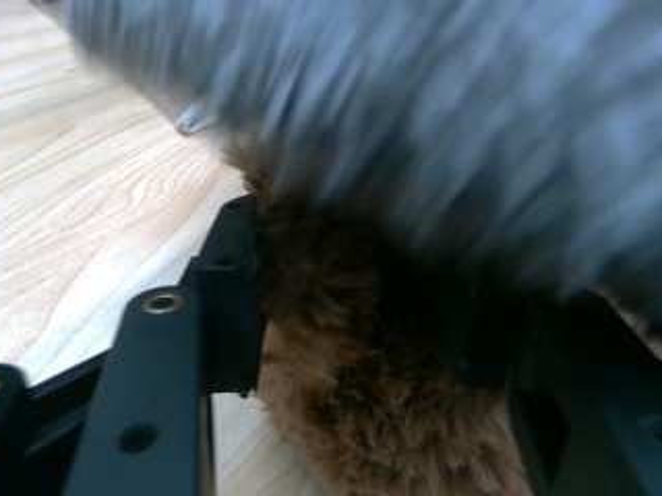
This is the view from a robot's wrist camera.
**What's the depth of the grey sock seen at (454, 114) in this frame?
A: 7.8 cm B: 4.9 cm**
A

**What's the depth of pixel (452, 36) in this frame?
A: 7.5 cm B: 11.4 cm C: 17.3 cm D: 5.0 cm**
A

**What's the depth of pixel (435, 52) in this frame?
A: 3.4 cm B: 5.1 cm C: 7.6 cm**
C

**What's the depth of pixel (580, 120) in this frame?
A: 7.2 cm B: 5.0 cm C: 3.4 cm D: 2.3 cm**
A

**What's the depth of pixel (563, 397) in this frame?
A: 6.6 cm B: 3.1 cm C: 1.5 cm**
A

